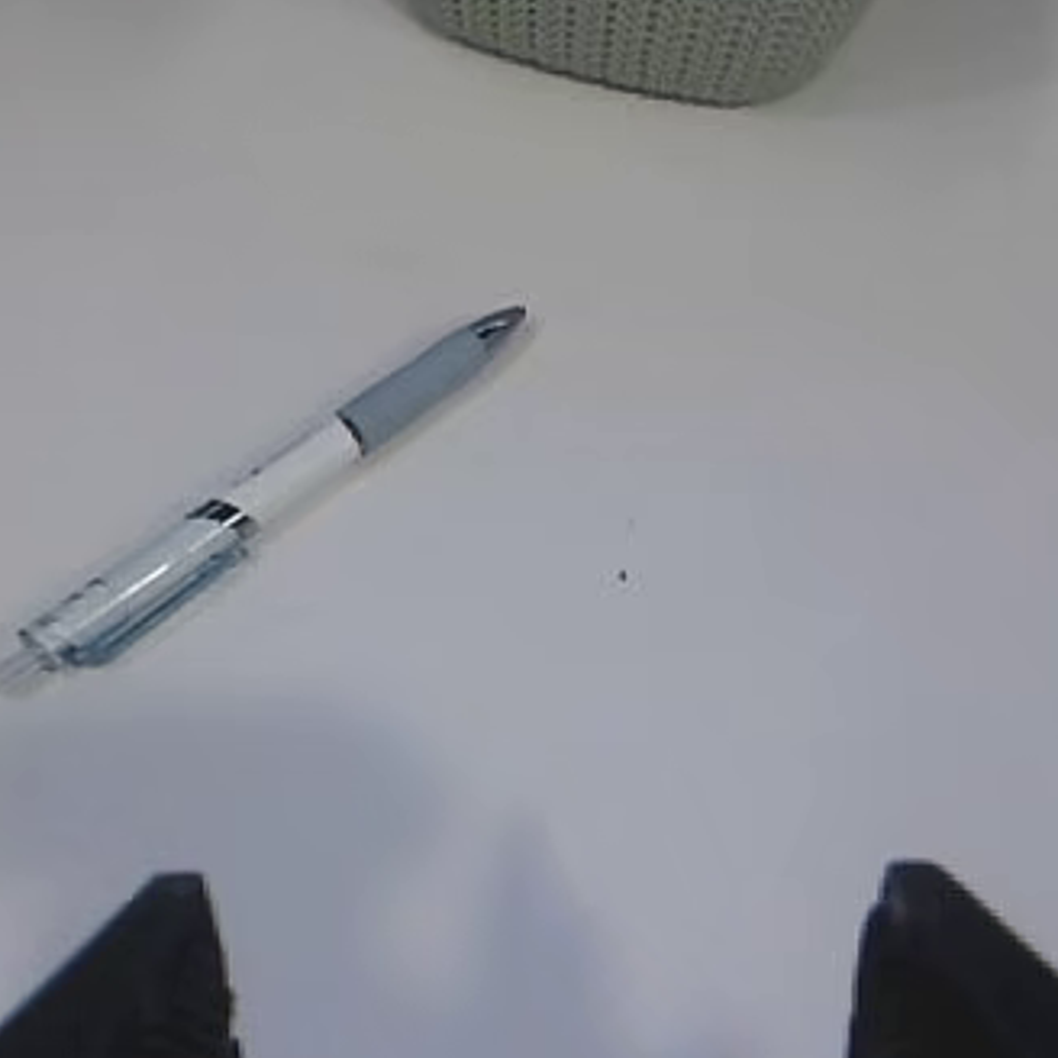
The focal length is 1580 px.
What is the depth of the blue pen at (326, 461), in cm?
36.3
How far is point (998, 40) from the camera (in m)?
0.442
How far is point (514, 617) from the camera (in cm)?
34.7
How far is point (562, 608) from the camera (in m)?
0.349
